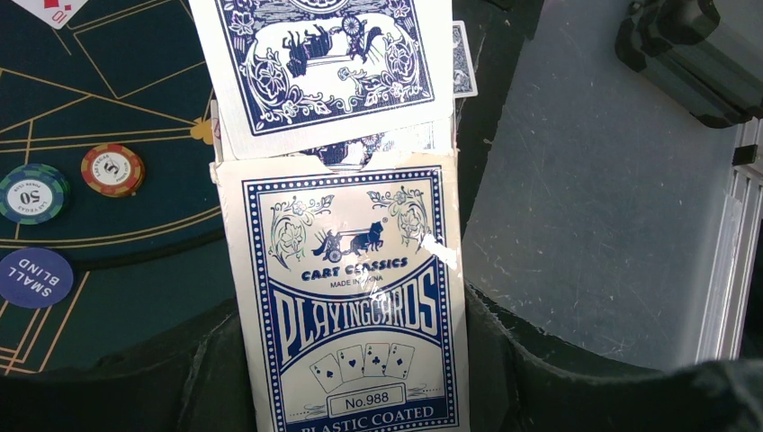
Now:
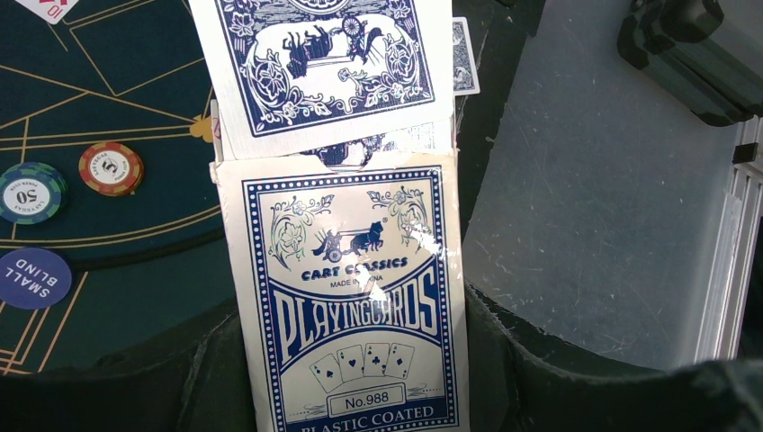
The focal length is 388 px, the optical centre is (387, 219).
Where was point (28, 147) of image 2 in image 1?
[32, 148]
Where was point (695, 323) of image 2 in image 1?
[695, 325]
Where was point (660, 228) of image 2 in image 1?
[660, 229]
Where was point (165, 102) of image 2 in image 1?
[166, 104]
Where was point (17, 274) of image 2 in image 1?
[20, 273]
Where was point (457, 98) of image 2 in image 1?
[456, 100]
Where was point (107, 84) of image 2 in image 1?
[109, 87]
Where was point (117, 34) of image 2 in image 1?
[120, 38]
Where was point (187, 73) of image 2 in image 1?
[188, 76]
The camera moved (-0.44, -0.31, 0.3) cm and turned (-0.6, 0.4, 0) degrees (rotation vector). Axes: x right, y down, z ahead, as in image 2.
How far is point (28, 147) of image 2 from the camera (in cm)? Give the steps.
Same point in image 1: (32, 148)
Lens distortion: small
Without the rotation = (32, 148) rotated by (0.6, -0.4, 0) degrees = (26, 143)
Parallax in y = 143 - 147 = -4 px, too small to triangulate
Depth by eye ~ 29.0 cm
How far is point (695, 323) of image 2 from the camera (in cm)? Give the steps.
Same point in image 1: (695, 325)
Lens distortion: small
Without the rotation = (695, 325) rotated by (0.6, -0.4, 0) degrees = (690, 320)
Parallax in x = 690 - 695 = -5 px, too small to triangulate
Depth by eye ~ 52.6 cm
